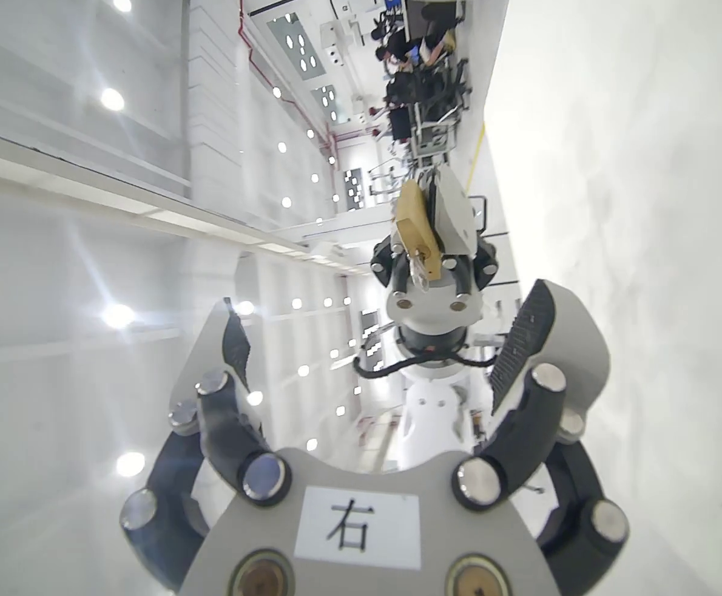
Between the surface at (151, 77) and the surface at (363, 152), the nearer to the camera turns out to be the surface at (151, 77).
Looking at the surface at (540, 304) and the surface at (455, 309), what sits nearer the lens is the surface at (540, 304).
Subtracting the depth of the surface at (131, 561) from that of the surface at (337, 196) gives 4.0 m.
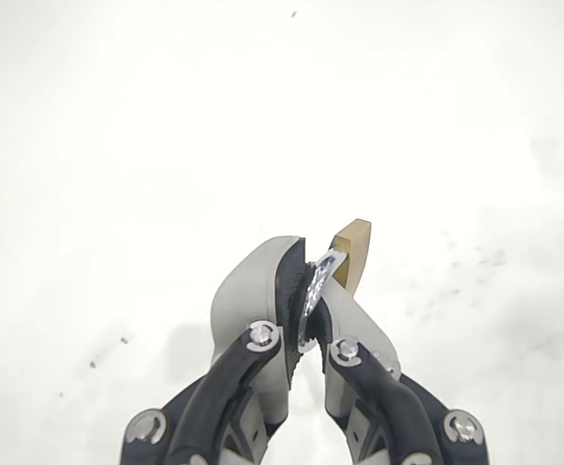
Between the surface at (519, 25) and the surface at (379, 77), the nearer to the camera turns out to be the surface at (379, 77).
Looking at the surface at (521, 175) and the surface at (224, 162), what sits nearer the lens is the surface at (224, 162).
